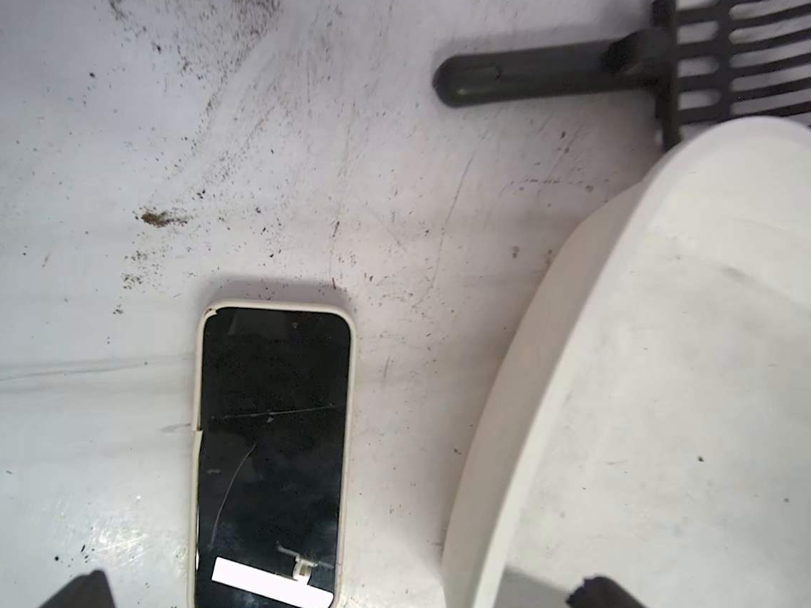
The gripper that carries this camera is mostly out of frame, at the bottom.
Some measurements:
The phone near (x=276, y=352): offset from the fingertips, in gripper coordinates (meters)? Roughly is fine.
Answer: Left by 0.03 m, then down by 0.02 m, then forward by 0.14 m.
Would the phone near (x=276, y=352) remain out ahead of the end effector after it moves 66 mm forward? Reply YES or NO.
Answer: YES.
